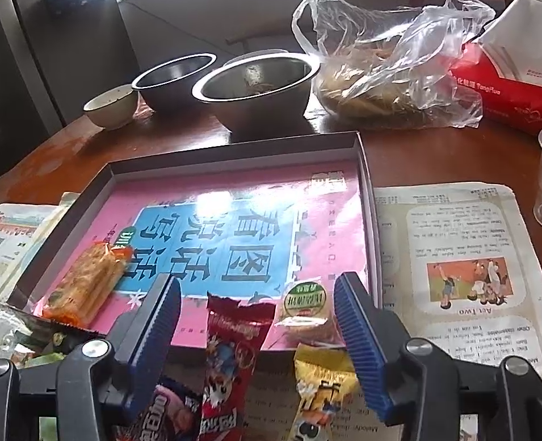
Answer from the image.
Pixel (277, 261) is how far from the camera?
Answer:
272 millimeters.
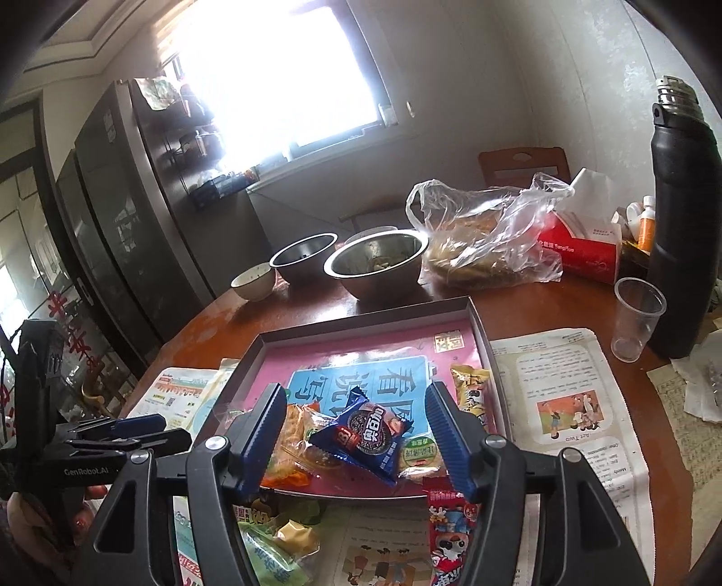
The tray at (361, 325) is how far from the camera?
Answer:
361 millimeters.
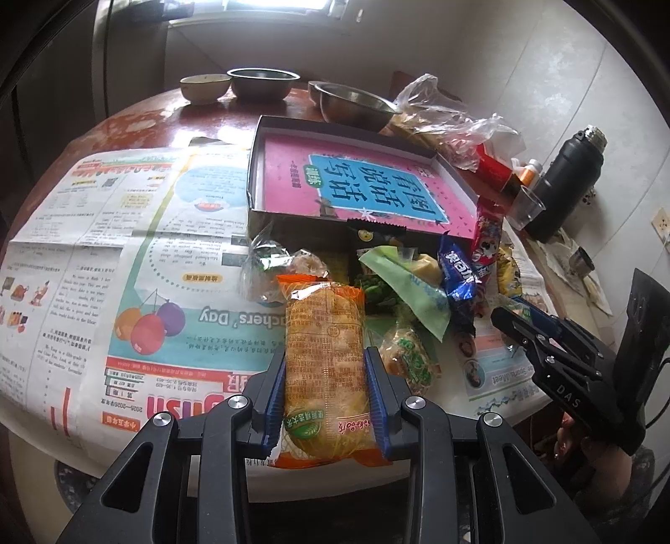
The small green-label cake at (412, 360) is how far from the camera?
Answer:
149 millimeters.
